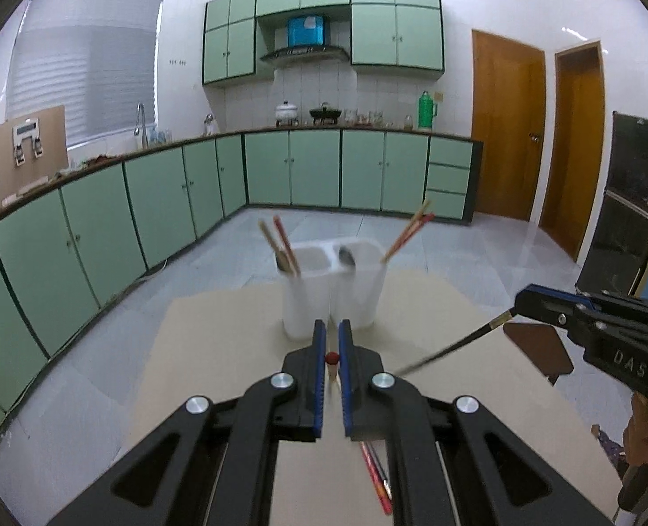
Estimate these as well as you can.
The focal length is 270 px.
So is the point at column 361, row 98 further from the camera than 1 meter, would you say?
Yep
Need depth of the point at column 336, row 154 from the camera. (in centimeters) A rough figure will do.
Around 217 centimeters
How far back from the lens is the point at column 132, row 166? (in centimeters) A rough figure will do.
Around 118 centimeters
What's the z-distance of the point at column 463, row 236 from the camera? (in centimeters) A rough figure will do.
Around 196 centimeters
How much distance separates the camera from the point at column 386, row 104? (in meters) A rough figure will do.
Around 2.31 meters
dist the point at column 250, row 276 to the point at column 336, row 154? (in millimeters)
Around 1308 millimeters
